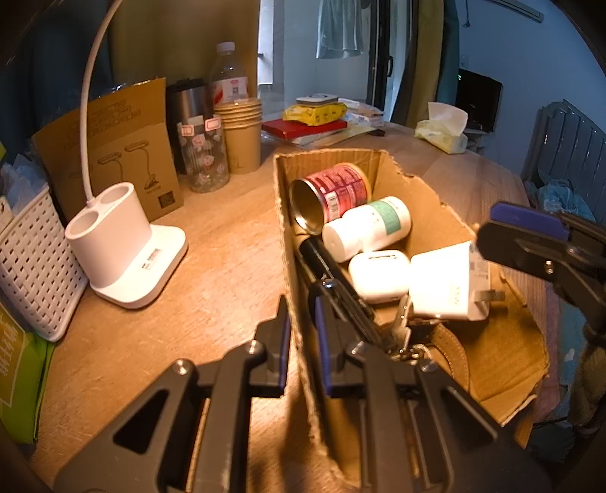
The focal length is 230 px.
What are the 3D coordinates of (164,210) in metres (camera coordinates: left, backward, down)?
(0.180, -0.264, -0.045)

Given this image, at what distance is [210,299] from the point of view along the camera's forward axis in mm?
176

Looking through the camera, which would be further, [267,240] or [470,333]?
[267,240]

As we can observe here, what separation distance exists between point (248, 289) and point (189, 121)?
0.263 meters

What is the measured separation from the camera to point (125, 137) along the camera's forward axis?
17.9cm

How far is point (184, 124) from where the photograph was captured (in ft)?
0.824

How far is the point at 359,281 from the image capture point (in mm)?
164

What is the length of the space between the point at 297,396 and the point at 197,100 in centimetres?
40.6

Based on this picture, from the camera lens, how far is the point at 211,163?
0.929 feet

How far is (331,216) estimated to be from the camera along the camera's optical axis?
0.193 metres

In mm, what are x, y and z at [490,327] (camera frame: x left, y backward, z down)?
(-120, -105, 52)

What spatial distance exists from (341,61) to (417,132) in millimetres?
1890

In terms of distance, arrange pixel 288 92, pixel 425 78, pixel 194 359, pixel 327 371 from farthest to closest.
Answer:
1. pixel 288 92
2. pixel 425 78
3. pixel 194 359
4. pixel 327 371

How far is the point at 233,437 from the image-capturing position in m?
0.040

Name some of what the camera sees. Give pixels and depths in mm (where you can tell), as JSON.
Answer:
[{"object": "white charger plug", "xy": [447, 281], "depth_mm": 120}, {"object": "white basket", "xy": [30, 266]}, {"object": "tissue pack", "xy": [443, 129], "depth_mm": 449}, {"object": "white earbud case", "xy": [379, 273], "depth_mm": 163}, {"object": "white bottle", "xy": [367, 228], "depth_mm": 178}, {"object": "brown lamp carton", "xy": [114, 144], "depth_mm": 173}]

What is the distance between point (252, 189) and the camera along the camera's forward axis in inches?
12.34

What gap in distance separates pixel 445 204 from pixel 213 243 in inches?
8.64

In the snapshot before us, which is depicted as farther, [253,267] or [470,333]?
[253,267]
